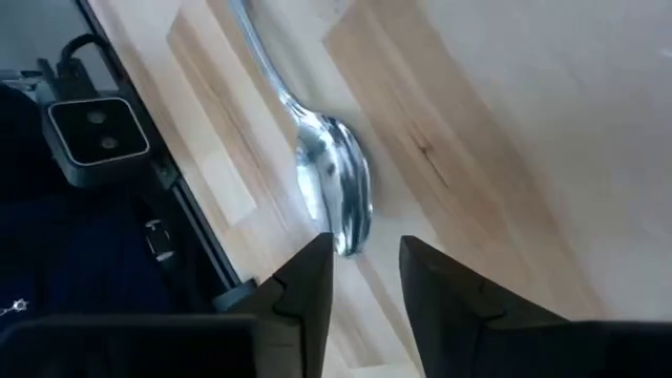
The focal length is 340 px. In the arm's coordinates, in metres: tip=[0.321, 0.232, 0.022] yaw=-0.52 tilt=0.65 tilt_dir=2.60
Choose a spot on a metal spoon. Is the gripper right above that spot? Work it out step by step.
Metal spoon: at (332, 166)
Spot straight below the gripper: (413, 215)
Gap right in the picture ≈ -0.029 m
Gap up in the picture ≈ 0.018 m
Picture right, in the arm's axes = (cos(yaw), sin(yaw)) = (cos(-0.52), sin(-0.52)) = (0.868, -0.497)
Picture up, in the arm's axes = (-sin(yaw), cos(yaw)) = (0.497, 0.868)
Move = gap right × picture right + gap up × picture up = -0.029 × (0.868, -0.497) + 0.018 × (0.497, 0.868) = (-0.016, 0.030) m
New position = tip + move = (0.321, 0.232) + (-0.016, 0.030) = (0.305, 0.262) m
Distance to move = √((-0.016)² + 0.030²) = 0.034 m
Lined up (within 0.02 m)? 0.034 ≥ 0.02, so no
